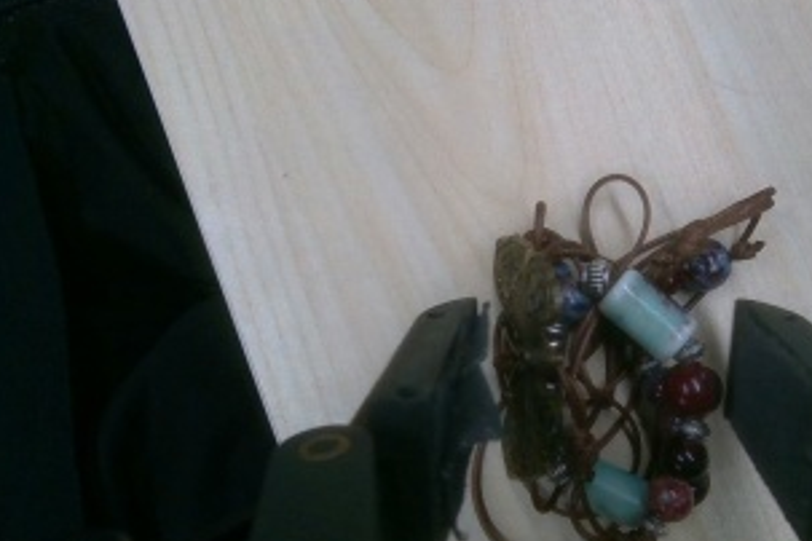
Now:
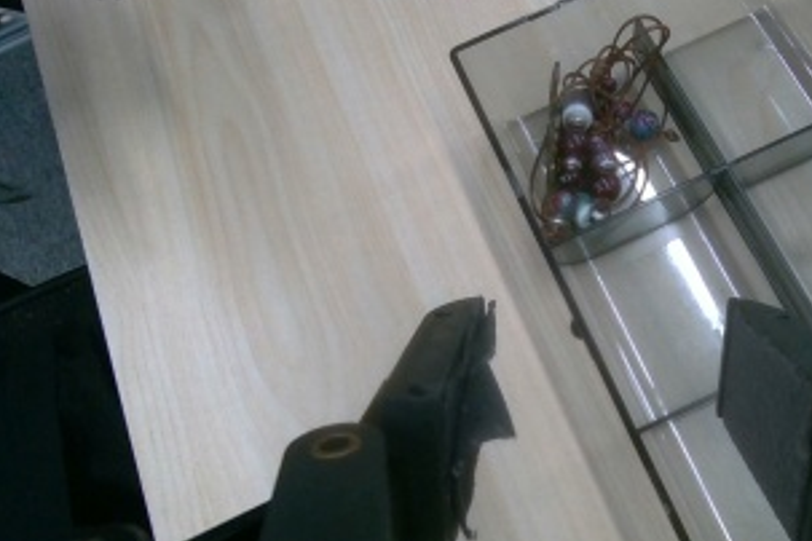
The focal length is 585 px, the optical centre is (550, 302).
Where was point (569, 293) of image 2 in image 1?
out of view
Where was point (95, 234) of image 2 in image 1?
out of view
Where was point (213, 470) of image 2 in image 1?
[288, 136]
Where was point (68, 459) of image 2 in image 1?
[38, 201]
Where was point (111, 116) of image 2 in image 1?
out of view
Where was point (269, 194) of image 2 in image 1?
out of view
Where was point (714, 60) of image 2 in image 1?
out of view
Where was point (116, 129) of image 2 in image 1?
out of view
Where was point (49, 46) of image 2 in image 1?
out of view
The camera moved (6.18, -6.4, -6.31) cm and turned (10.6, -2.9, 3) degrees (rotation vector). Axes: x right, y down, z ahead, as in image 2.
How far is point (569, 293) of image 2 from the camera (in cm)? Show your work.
Same point in image 1: out of view, so can't triangulate
Depth ≈ 18.8 cm
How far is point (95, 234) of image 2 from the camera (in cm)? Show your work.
Same point in image 1: out of view, so can't triangulate
Depth ≈ 21.5 cm
